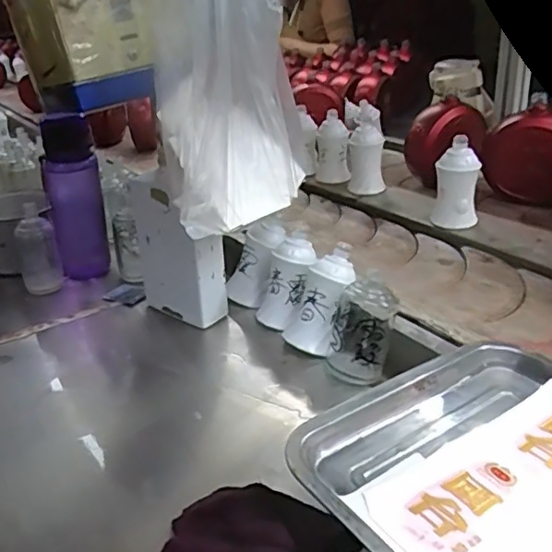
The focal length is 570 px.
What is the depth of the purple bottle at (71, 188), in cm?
80.5
